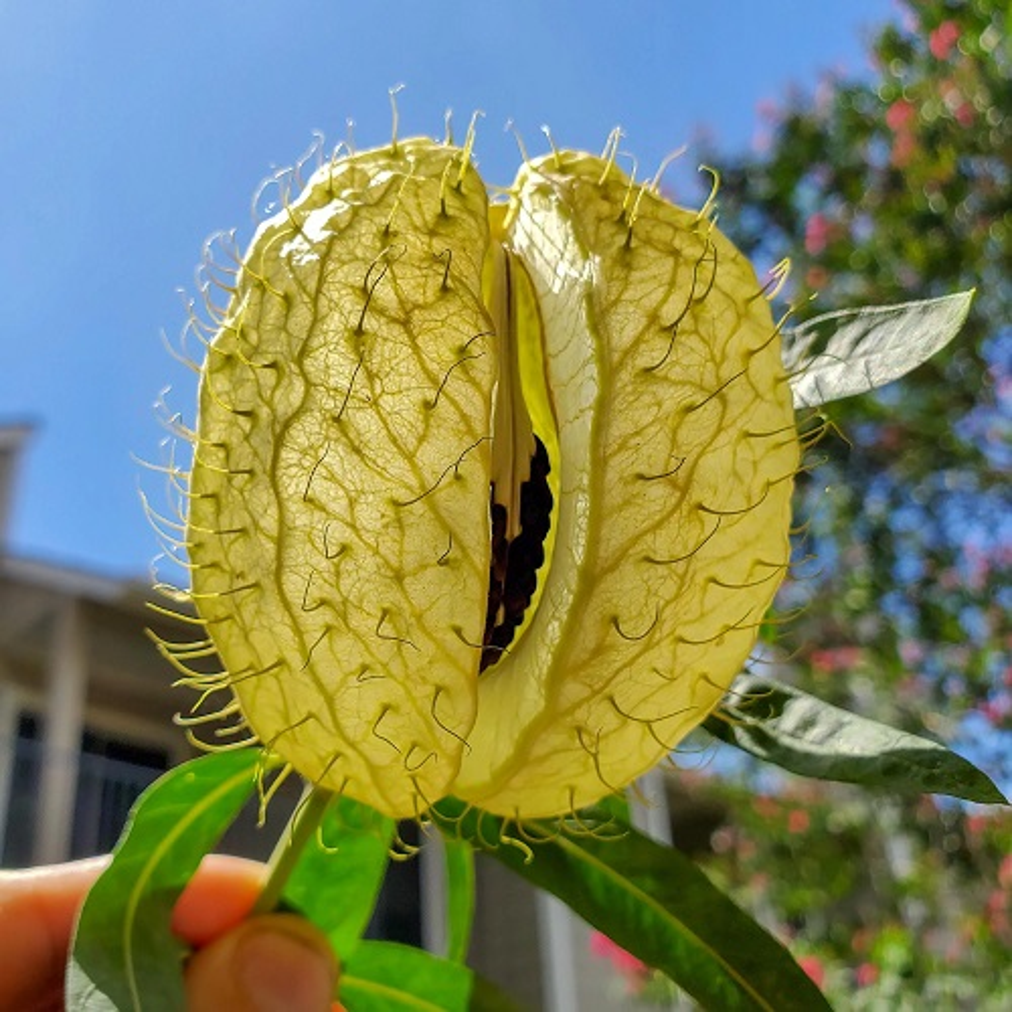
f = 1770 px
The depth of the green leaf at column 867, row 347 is 20.2 centimeters.
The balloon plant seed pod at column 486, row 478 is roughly 6.1 centimeters across.
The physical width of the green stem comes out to 0.3 centimeters.
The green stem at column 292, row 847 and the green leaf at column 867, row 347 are 8.7 centimeters apart.
